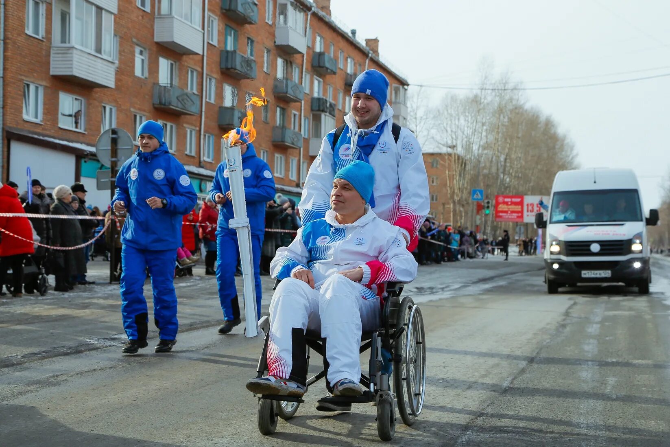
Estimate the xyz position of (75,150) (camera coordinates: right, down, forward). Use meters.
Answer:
(-8.68, -2.43, 27.38)

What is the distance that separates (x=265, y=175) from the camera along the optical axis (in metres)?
8.94

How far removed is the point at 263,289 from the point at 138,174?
27.9 feet

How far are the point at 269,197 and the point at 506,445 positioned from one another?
4960mm

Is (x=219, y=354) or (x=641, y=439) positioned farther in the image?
(x=219, y=354)

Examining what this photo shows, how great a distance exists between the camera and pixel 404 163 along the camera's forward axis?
5320 millimetres

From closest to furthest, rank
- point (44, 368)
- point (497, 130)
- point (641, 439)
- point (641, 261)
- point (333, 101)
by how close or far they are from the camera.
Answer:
point (641, 439), point (44, 368), point (641, 261), point (333, 101), point (497, 130)

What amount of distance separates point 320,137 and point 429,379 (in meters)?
48.0

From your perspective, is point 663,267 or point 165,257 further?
point 663,267

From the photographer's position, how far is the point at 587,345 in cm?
886

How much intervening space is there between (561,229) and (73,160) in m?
17.1

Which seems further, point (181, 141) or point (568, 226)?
point (181, 141)

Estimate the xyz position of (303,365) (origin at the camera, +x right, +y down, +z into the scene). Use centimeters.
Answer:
(-17, 76, 439)

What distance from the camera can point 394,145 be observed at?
5.35m

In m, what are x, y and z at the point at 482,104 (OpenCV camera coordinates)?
(12.21, -9.84, 67.56)

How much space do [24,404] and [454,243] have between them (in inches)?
1336

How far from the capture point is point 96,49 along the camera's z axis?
28.9m

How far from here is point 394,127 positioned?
5.47 m

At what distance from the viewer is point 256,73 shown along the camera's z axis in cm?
4519

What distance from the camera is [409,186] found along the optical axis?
5.23m

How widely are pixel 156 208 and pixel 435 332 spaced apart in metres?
3.82

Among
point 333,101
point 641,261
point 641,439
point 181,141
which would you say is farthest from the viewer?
point 333,101

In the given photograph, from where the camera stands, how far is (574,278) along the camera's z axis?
56.9 ft
